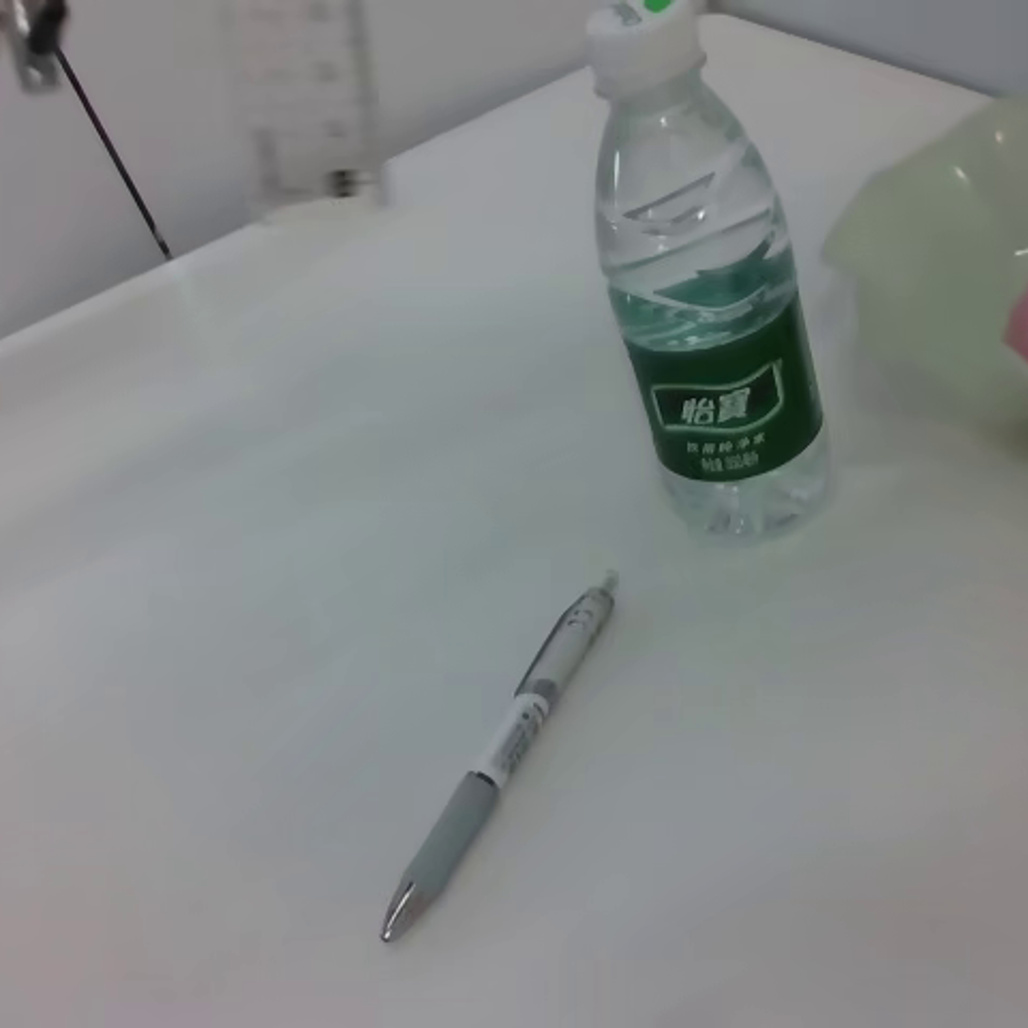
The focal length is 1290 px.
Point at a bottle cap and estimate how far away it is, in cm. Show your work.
Pixel: (641, 41)
Edge pixels: (590, 53), (698, 38)
Span in the image = √((698 - 590)² + (53 - 38)²) = 109 px
True span ≈ 3.0 cm
Depth = focal length × true span / span in the image = 1290 × 3.0 / 109 = 35.5 cm
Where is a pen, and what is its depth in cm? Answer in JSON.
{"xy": [575, 632], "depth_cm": 43.6}
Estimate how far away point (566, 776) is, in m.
0.393
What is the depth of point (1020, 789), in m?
0.344
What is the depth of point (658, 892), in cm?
35.2
